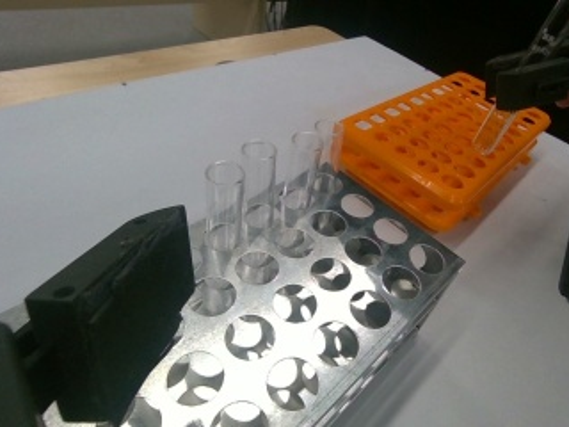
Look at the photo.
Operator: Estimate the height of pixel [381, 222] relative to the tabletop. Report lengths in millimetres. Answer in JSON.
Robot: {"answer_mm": 72}
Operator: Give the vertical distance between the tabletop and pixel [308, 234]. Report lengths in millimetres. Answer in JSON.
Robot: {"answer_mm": 73}
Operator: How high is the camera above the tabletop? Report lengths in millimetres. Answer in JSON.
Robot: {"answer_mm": 210}
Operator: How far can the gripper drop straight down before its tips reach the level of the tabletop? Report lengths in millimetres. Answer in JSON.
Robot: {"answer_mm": 132}
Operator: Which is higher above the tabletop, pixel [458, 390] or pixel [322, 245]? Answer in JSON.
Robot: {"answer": "pixel [322, 245]"}
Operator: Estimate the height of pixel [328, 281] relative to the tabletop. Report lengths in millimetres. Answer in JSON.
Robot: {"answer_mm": 72}
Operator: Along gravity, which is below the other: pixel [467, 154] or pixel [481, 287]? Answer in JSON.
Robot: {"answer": "pixel [481, 287]"}
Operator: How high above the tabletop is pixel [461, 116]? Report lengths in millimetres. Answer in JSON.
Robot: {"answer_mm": 47}
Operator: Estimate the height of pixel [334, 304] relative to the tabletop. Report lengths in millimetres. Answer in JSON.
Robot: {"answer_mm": 73}
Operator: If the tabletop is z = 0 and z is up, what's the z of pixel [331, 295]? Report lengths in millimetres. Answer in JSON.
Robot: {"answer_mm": 73}
